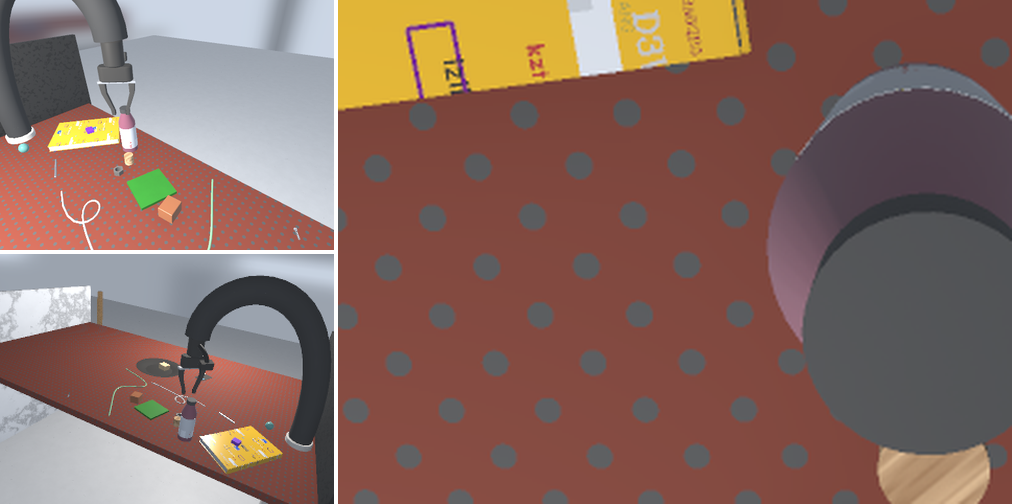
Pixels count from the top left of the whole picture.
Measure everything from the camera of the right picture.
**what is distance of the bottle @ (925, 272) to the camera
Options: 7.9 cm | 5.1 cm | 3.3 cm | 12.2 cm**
12.2 cm

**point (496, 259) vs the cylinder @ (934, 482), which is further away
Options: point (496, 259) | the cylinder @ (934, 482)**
point (496, 259)

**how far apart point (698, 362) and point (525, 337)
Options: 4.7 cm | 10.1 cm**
4.7 cm

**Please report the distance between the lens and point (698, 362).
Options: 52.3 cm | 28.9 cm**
28.9 cm

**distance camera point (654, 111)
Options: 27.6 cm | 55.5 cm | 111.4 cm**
27.6 cm

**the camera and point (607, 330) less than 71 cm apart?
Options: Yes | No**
Yes

